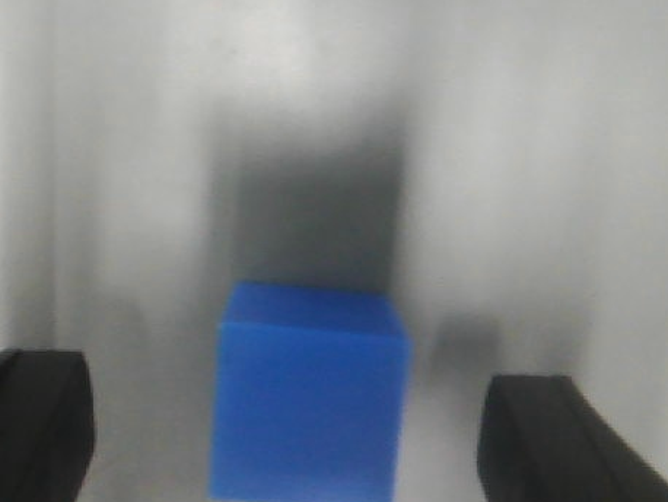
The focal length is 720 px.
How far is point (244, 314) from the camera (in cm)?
13.8
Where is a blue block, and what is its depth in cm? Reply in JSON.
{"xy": [312, 361], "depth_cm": 13.3}
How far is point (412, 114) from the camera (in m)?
0.156
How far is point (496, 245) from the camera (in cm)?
16.2
